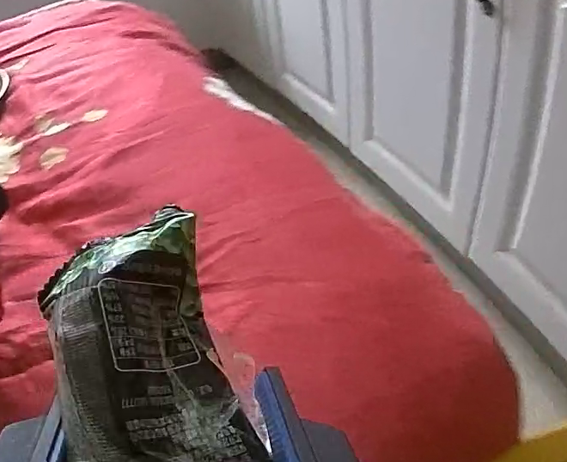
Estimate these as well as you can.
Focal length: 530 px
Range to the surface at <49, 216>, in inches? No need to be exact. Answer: 11 in
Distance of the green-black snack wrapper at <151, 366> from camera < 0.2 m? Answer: Yes
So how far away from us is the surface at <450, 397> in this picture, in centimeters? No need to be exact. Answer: 19 cm
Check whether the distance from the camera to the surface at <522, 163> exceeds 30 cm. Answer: Yes
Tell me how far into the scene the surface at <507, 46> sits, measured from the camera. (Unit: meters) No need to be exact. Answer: 0.64 m
